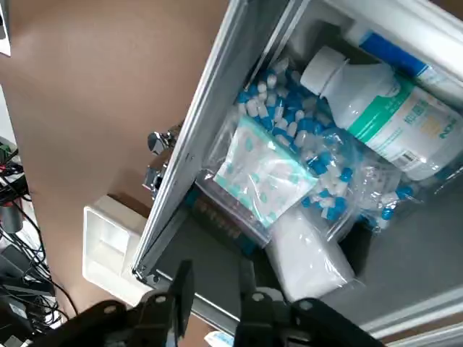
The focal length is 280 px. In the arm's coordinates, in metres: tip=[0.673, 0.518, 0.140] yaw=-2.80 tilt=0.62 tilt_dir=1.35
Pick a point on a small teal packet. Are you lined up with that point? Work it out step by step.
Small teal packet: pixel (263, 170)
Where the gripper would land if lowered vertically: (256, 191)
Gap right in the image ≈ 0.004 m
Gap up in the image ≈ 0.020 m
Image right, in the arm's axes = (cos(yaw), sin(yaw)) = (cos(-2.80), sin(-2.80)) = (-0.942, -0.335)
Image up, in the arm's axes = (-sin(yaw), cos(yaw)) = (0.335, -0.942)
Move = gap right * image right + gap up * image up = 0.004 * (-0.942, -0.335) + 0.020 * (0.335, -0.942) = (0.003, -0.020) m
Goal = tip + move = (0.673, 0.518) + (0.003, -0.020) = (0.676, 0.498) m
Length of the move = sqrt(0.003^2 + (-0.020)^2) = 0.02022 m
Lined up (within 0.02 m)? 0.02022 >= 0.02, so no
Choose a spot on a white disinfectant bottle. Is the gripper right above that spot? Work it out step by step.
White disinfectant bottle: pixel (376, 108)
Where the gripper would land if lowered vertically: (256, 191)
Gap right in the image ≈ 0.066 m
Gap up in the image ≈ 0.071 m
Image right, in the arm's axes = (cos(yaw), sin(yaw)) = (cos(-2.80), sin(-2.80)) = (-0.942, -0.335)
Image up, in the arm's axes = (-sin(yaw), cos(yaw)) = (0.335, -0.942)
Move = gap right * image right + gap up * image up = 0.066 * (-0.942, -0.335) + 0.071 * (0.335, -0.942) = (-0.038, -0.089) m
Goal = tip + move = (0.673, 0.518) + (-0.038, -0.089) = (0.635, 0.429) m
Length of the move = sqrt((-0.038)^2 + (-0.089)^2) = 0.097 m
Lined up (within 0.02 m)? 0.097 >= 0.02, so no
